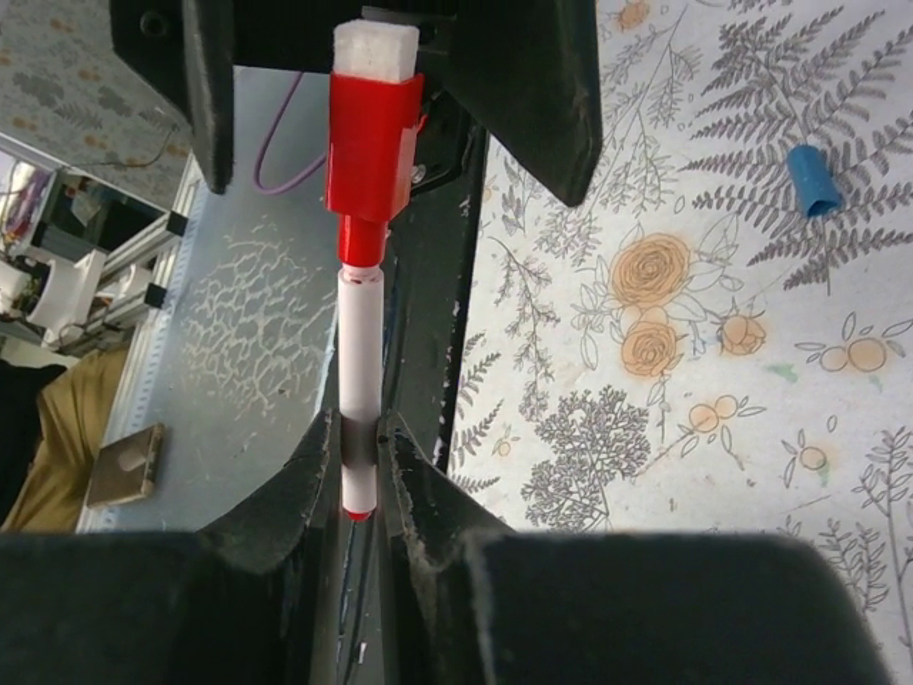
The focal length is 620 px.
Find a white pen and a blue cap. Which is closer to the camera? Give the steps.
White pen: pixel (360, 357), depth ≈ 13.0 cm
Blue cap: pixel (813, 180), depth ≈ 25.1 cm
Comparison: 13.0 < 25.1
Closer: white pen
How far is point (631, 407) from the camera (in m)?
0.287
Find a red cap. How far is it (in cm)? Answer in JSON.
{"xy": [374, 129], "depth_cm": 10.2}
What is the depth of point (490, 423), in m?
0.345
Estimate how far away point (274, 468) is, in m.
0.481
